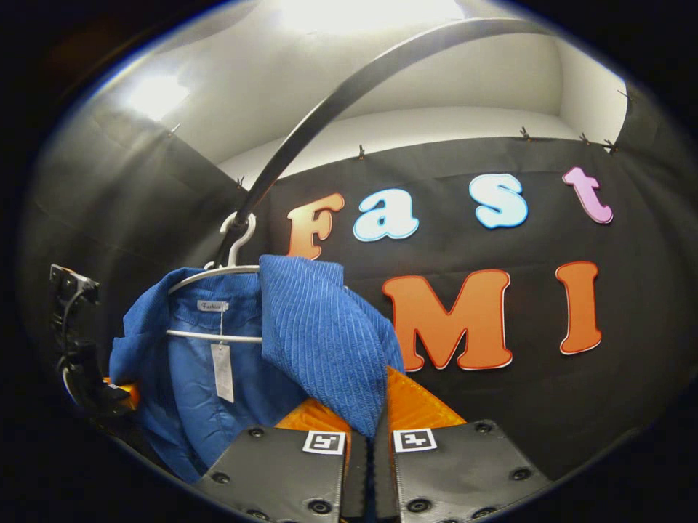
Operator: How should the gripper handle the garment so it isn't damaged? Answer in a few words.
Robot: Grip the fabric gently, without tugging.
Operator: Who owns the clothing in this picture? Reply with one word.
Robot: Unknown
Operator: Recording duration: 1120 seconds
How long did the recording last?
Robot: The recording lasted 1120 seconds.
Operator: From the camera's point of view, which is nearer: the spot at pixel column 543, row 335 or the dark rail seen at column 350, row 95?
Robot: dark rail seen at column 350, row 95
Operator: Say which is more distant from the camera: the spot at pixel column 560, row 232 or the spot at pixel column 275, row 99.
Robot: spot at pixel column 275, row 99
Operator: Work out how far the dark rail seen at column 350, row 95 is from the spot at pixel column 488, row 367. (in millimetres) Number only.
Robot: 657
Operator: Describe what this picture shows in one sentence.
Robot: A gripper with orange fingertips is at a blue ribbed jacket on a white hanger, in front of a black backdrop with colorful letters reading "Fast MI".
